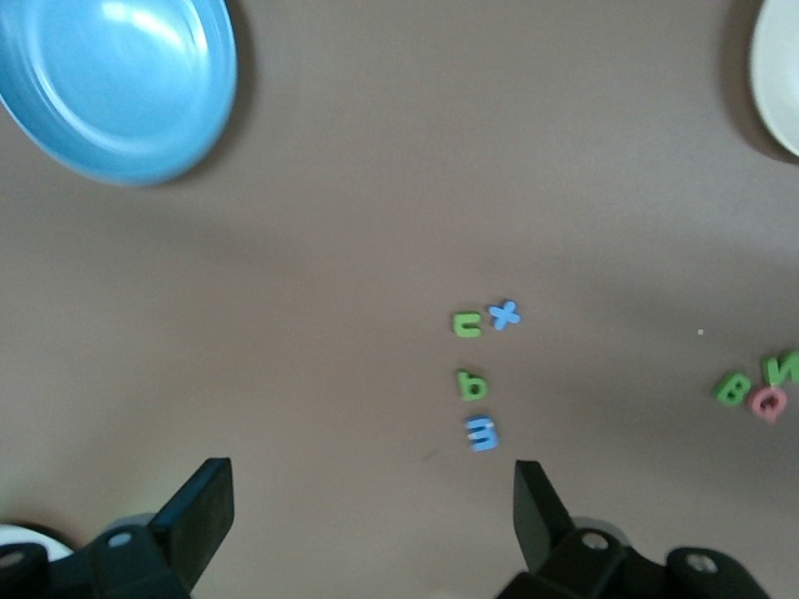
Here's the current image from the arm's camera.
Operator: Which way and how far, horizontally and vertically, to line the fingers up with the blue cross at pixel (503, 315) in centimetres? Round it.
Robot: 10 right, 3 up
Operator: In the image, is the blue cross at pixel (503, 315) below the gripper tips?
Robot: no
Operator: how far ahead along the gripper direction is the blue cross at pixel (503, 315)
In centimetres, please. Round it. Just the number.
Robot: 29
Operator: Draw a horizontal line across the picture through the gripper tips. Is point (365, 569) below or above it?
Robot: below
